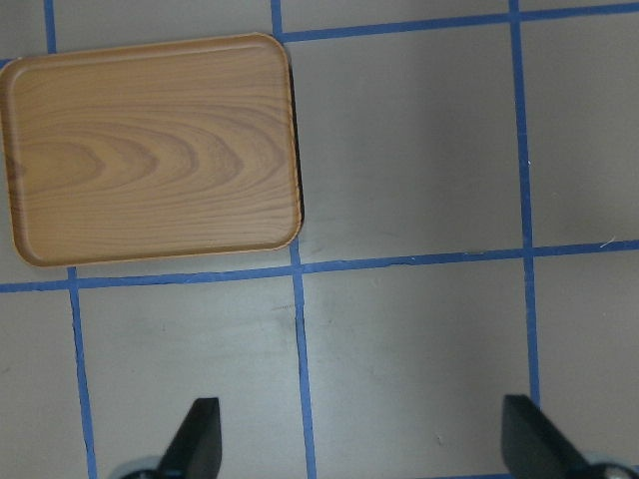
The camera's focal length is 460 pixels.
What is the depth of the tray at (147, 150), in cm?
48.4
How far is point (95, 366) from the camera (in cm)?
50.6
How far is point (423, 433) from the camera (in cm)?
49.6
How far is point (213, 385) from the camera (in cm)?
50.2
